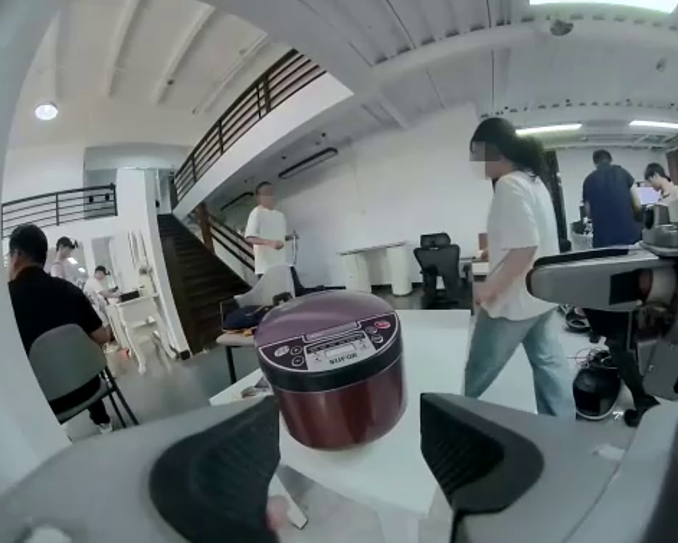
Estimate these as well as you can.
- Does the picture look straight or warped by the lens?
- Warped, like a fisheye view
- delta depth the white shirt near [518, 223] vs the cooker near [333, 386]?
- 14.3 in.
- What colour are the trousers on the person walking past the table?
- They are light blue.
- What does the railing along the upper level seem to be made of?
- It seems to be made of dark metal.
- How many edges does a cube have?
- A cube has 12 edges.
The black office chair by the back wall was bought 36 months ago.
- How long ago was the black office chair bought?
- It was bought 36 months ago.
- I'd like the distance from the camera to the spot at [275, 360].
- 10.4 in.
